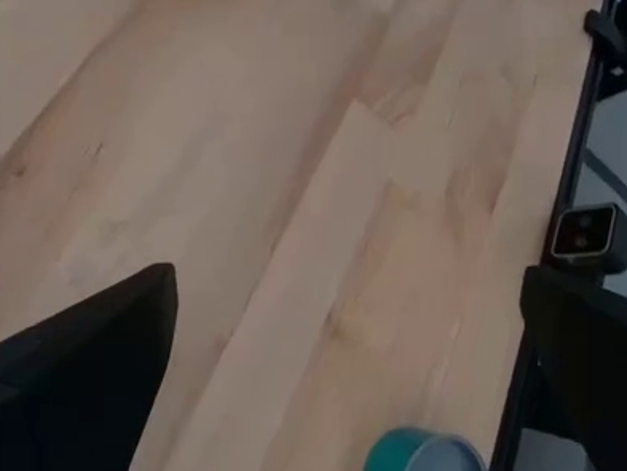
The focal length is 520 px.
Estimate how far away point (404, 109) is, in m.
0.365
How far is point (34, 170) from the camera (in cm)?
24.2
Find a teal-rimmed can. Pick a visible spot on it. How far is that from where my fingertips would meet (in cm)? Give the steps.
Where the fingertips would meet: pixel (359, 292), depth ≈ 11.0 cm
Teal-rimmed can: pixel (415, 457), depth ≈ 27.3 cm
Ahead = object depth - fingertip depth = 27.3 - 11.0 = 16.3 cm
Right of the fingertips ≈ 4.5 cm
Down from the fingertips ≈ 11.7 cm
Straight-line distance = √(ahead² + right² + down²) = √(16.3² + 4.5² + 11.7²) = 20.6 cm
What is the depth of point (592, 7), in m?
0.524
